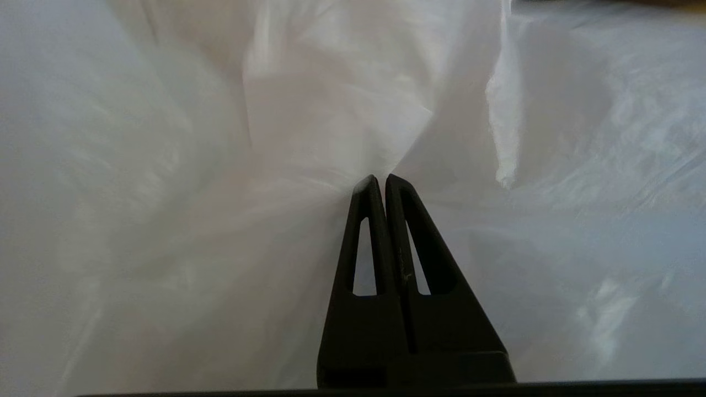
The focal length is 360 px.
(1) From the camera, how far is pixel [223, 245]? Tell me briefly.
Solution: It's about 13.7 cm away.
